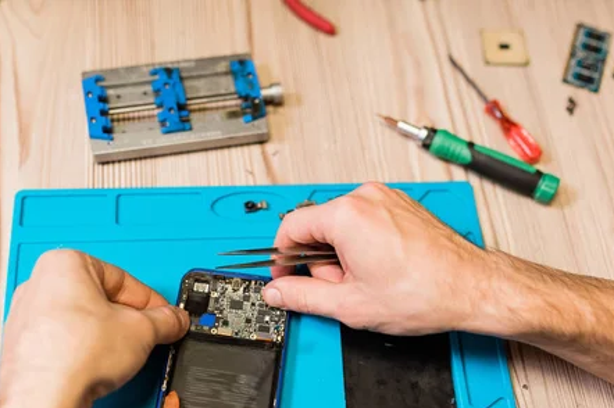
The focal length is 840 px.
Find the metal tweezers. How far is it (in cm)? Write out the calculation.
Position in the image: (282, 256)
Opposite edges: (218, 267), (336, 254)
Apparent size = √((336 - 218)² + (267 - 254)²) = 119 px
Physical size ≈ 7.3 cm
Depth = focal length · physical size / apparent size = 840 · 7.3 / 119 = 51.5 cm
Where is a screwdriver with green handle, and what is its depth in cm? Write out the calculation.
Position in the image: (482, 161)
Opposite edges: (378, 115), (556, 193)
Apparent size = √((556 - 378)² + (193 - 115)²) = 194 px
Physical size ≈ 13.4 cm
Depth = focal length · physical size / apparent size = 840 · 13.4 / 194 = 58.0 cm
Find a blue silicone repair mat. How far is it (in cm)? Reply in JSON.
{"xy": [307, 374], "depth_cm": 51.4}
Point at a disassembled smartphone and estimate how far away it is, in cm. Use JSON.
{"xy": [218, 400], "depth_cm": 49.0}
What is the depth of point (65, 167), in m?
0.56
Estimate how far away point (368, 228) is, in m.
0.48
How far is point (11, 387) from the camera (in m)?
0.43
